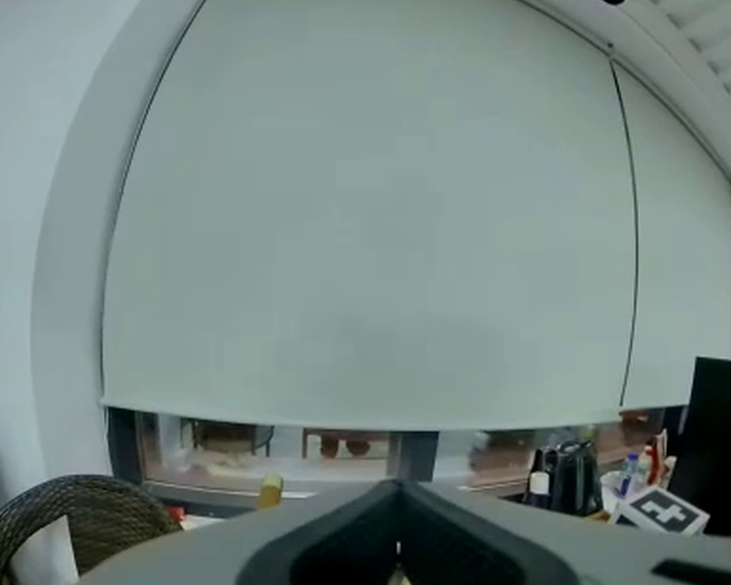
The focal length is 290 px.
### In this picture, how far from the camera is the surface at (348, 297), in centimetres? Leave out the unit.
71.7

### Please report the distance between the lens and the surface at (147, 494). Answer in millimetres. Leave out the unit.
404

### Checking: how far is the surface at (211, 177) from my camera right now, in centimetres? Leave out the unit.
69.3

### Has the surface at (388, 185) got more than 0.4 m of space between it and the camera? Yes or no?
Yes.

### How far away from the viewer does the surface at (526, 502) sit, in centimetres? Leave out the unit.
73.8

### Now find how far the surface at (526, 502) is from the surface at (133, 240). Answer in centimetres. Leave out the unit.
144.9

